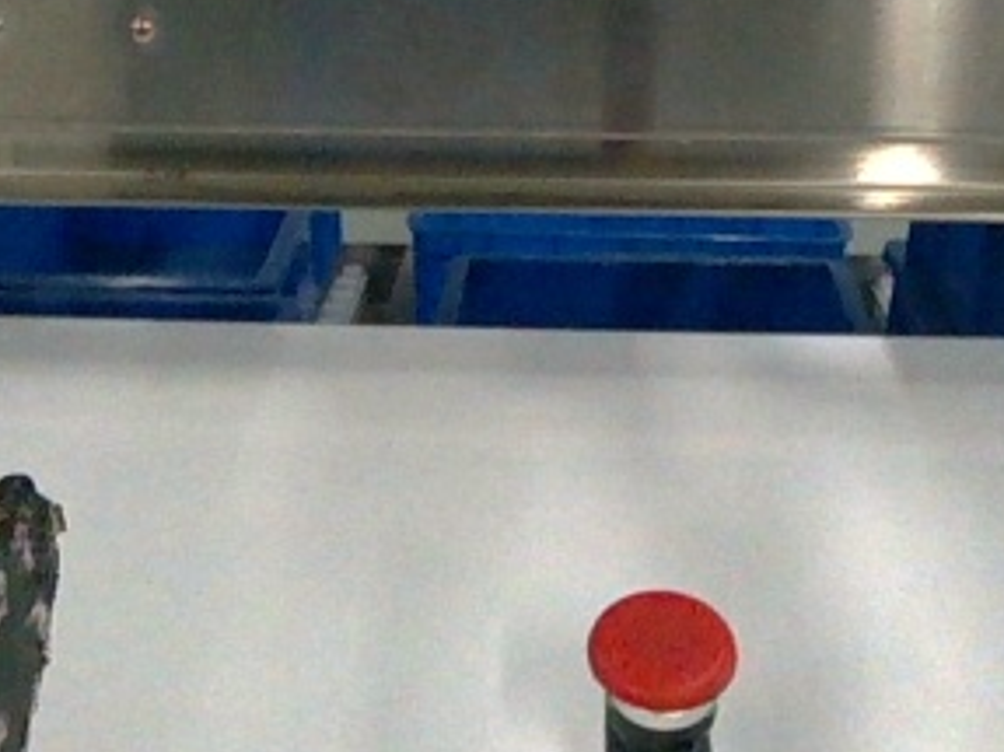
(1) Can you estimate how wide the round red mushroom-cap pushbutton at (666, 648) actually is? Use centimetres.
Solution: 3.7 centimetres
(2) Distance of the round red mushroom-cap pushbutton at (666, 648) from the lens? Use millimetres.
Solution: 363 millimetres
